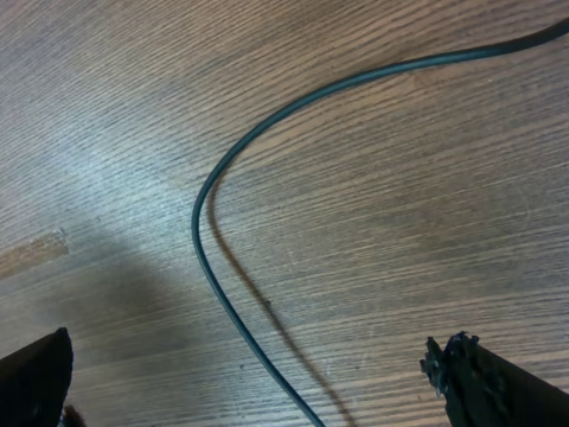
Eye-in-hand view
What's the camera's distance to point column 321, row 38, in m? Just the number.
0.173
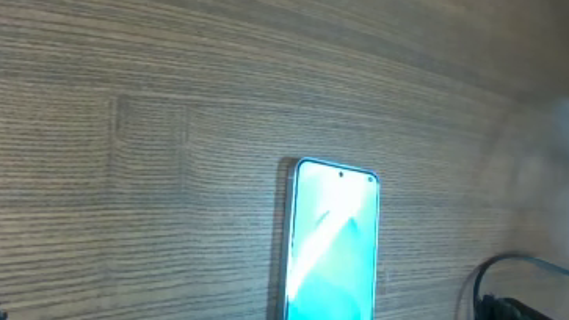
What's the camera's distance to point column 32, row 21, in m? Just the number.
0.200
